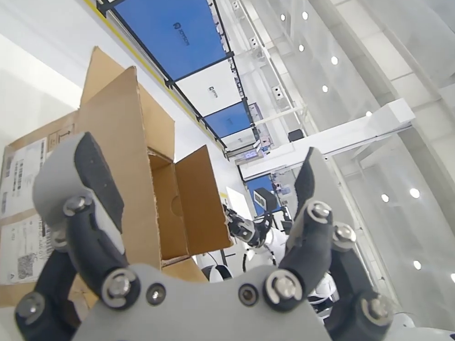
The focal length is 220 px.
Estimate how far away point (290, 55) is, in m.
7.064
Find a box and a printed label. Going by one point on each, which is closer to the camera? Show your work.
Box: at (173, 218), depth ≈ 49.8 cm
Printed label: at (24, 241), depth ≈ 27.1 cm
Compare the depths: 27.1 < 49.8
Closer: printed label
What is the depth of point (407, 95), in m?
4.450
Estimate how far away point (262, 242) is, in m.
0.545
